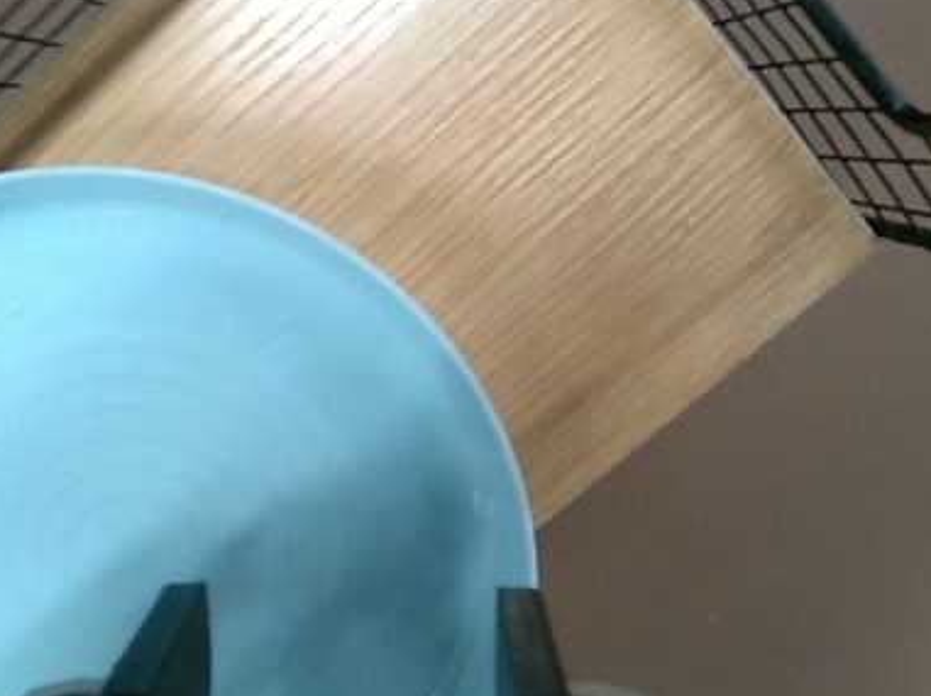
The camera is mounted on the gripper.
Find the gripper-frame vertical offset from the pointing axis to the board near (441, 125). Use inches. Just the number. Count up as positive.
3.6
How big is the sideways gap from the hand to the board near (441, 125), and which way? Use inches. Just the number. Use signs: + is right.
0.6
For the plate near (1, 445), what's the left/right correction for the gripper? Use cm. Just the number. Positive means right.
-8.5
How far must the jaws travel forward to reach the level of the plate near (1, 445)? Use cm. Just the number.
5.5
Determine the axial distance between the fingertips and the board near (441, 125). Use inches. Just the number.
2.1
